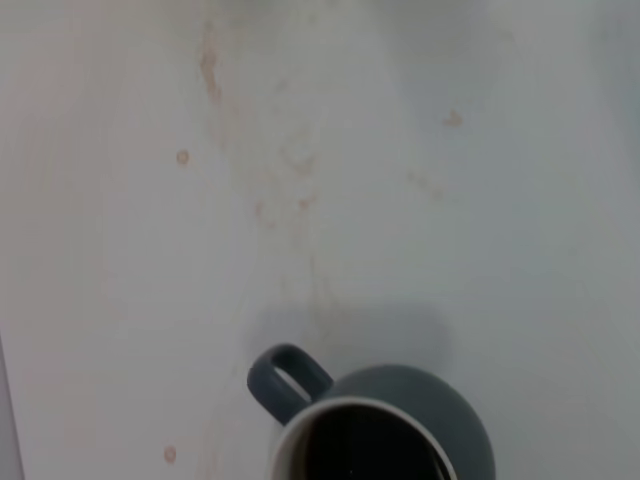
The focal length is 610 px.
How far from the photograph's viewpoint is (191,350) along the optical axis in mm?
371

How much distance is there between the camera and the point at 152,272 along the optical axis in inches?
15.19

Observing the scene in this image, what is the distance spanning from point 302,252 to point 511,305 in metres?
0.118

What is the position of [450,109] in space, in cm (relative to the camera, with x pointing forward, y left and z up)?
(33.1, -7.4, 7.2)

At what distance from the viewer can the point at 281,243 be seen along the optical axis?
14.07 inches

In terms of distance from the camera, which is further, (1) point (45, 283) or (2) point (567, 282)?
(1) point (45, 283)

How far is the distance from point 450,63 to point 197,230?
0.177m

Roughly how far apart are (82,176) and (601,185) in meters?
0.316

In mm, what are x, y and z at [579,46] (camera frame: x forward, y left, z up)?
(312, -135, 100)

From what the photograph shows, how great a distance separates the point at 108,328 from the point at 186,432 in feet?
0.278

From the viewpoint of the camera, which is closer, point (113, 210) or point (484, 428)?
point (484, 428)

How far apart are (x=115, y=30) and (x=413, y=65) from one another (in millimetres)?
207

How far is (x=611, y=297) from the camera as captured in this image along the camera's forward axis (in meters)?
0.295

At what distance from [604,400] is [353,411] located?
11.9 centimetres

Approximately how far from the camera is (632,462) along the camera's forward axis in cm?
28.5

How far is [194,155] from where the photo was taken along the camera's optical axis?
383mm

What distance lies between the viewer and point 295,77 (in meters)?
0.365

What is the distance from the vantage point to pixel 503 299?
0.312m

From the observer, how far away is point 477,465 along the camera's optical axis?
0.269 meters

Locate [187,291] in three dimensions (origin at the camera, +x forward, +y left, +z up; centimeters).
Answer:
(37.6, 7.7, -3.0)
